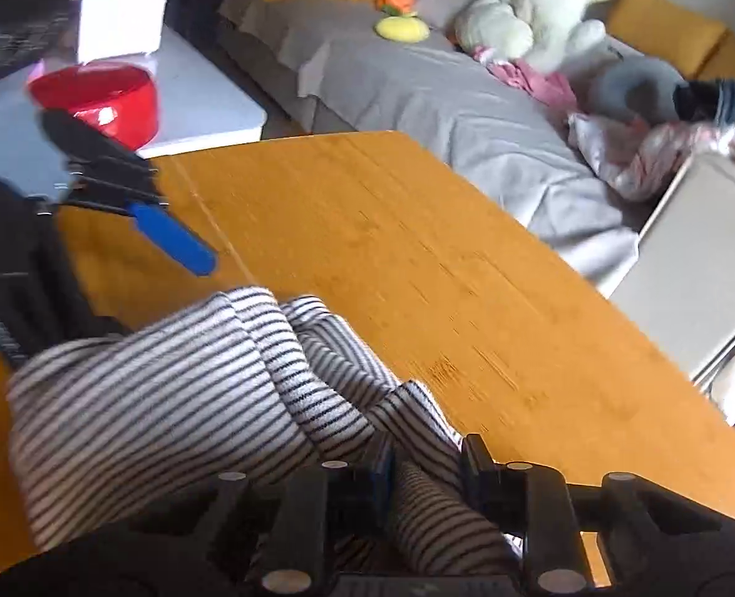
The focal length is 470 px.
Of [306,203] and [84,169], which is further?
[306,203]

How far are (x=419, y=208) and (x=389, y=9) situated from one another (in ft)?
5.411

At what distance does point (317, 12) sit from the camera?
146.4 centimetres

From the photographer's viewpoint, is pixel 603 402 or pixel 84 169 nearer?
pixel 84 169

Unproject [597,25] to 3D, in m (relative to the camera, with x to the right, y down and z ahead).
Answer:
(0.637, -0.820, 1.081)

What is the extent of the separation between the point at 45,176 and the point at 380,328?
21.1 cm

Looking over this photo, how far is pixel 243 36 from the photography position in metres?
1.767

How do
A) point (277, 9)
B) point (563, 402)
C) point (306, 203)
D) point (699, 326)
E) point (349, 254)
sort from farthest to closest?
point (277, 9), point (699, 326), point (306, 203), point (349, 254), point (563, 402)

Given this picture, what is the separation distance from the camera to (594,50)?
1.126m

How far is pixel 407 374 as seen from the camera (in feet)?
0.889

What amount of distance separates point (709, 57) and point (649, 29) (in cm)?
21.5

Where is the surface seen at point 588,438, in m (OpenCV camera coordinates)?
(0.138, 0.087, 0.262)

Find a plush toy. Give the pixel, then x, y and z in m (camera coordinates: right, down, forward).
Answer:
(538, 17), at (0.500, -0.895, 1.205)

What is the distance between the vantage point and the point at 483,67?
126.6cm

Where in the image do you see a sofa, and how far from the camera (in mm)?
[419, 92], 1045 mm

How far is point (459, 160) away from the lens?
0.958m

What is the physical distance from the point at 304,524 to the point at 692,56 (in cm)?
159.7

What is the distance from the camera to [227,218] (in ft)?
1.128

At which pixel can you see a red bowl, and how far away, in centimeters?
[100, 99], 56.4 centimeters

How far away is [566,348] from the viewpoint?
12.61 inches
